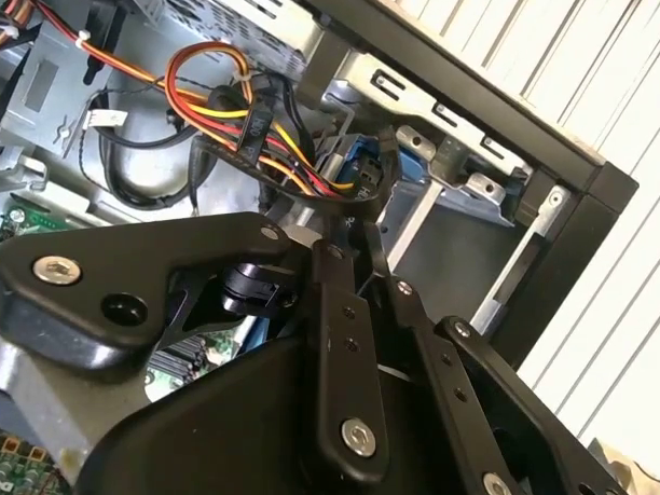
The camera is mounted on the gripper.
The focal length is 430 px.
1. what is distance of the surface at x=441, y=188 to the camera
No need to be exact.
around 172 millimeters
2. what is distance of the surface at x=465, y=15 to the camera
No need to be exact.
around 307 millimeters
3. what is distance of the surface at x=72, y=244 to the camera
No need to be exact.
around 74 millimeters
4. what is distance of the surface at x=83, y=306 to the camera
No need to be exact.
around 65 millimeters
5. what is distance of the surface at x=577, y=448 to the camera
No need to be exact.
around 86 millimeters
